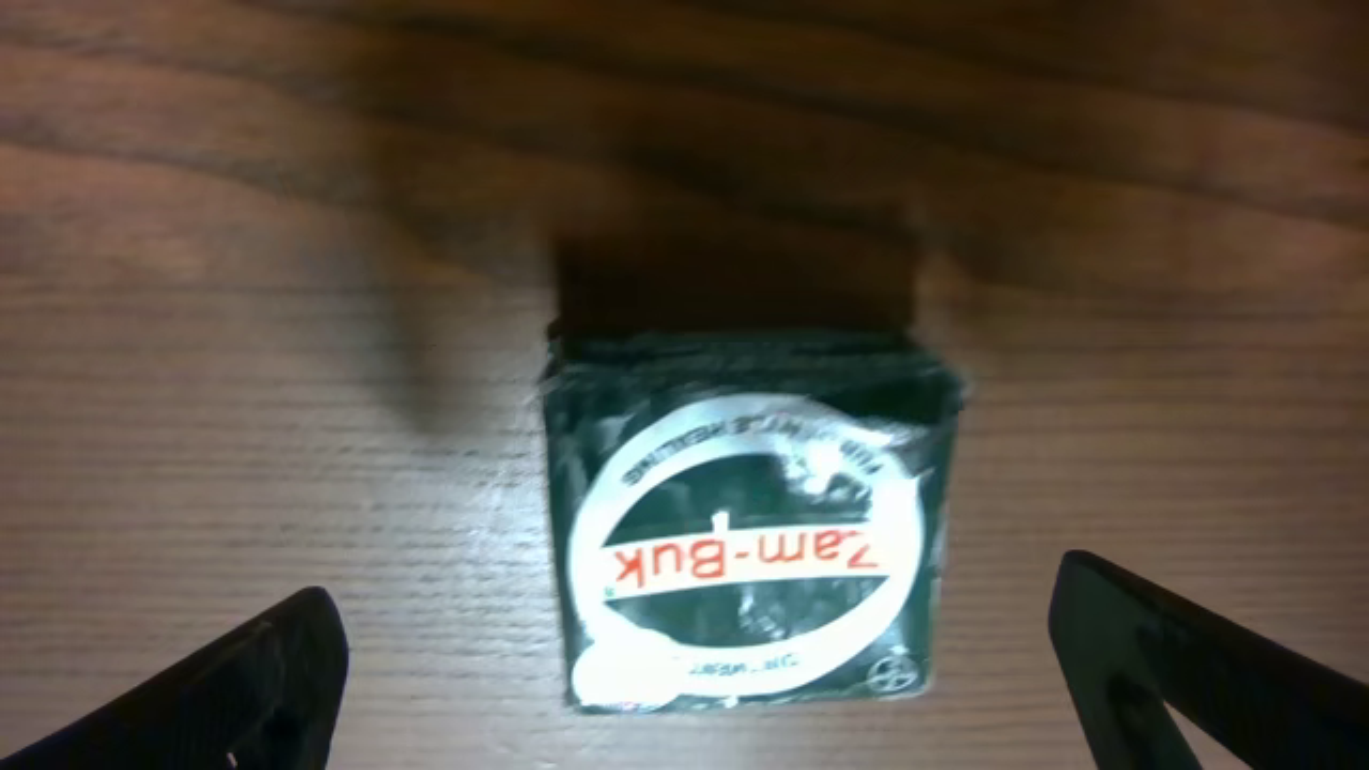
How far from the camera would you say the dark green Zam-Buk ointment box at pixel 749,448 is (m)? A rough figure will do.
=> The dark green Zam-Buk ointment box at pixel 749,448 is at a depth of 0.10 meters.
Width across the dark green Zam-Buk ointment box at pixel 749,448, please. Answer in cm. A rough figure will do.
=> A gripper closing on the dark green Zam-Buk ointment box at pixel 749,448 needs an opening of about 6 centimeters.
